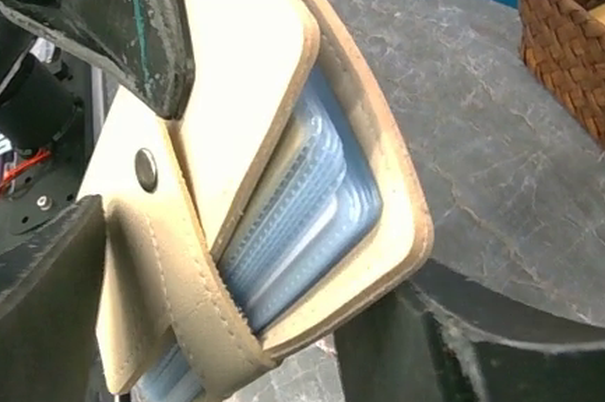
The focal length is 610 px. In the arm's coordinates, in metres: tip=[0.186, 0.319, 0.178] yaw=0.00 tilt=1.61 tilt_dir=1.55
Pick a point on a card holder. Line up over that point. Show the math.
Card holder: at (287, 150)
Going straight down, the gripper lands at: (212, 205)
Error right in the image: about 0.032 m
Error up in the image: about -0.024 m, ignoring height (the point only appears above the landing spot because of the viewpoint)
Image right, in the arm's axes = (cos(yaw), sin(yaw)) = (cos(0.00), sin(0.00)) = (1.000, 0.000)
Image up, in the arm's axes = (-sin(yaw), cos(yaw)) = (0.000, 1.000)
Move = error right * image right + error up * image up = 0.032 * (1.000, 0.000) + (-0.024) * (0.000, 1.000) = (0.032, -0.024) m
Goal = tip + move = (0.186, 0.319) + (0.032, -0.024) = (0.218, 0.295) m
Length of the move = sqrt(0.032^2 + (-0.024)^2) = 0.040 m
Lined up before moving (within 0.02 m)? 0.040 >= 0.02, so no
